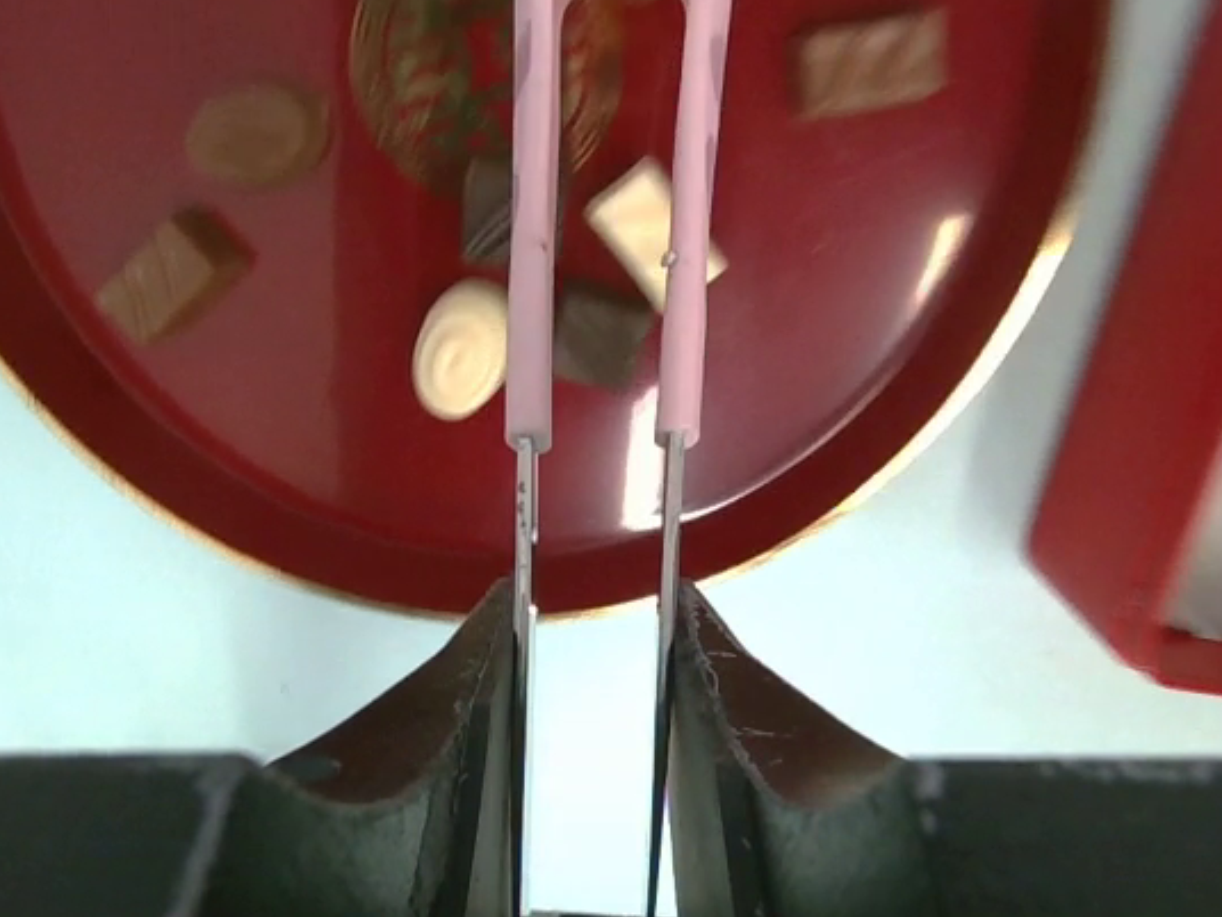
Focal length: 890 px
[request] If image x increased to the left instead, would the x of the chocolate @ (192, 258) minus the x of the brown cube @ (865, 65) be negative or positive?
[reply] positive
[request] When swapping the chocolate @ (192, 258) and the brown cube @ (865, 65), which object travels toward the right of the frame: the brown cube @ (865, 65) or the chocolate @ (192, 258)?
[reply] the chocolate
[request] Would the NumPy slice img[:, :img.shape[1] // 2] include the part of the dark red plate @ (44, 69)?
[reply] yes
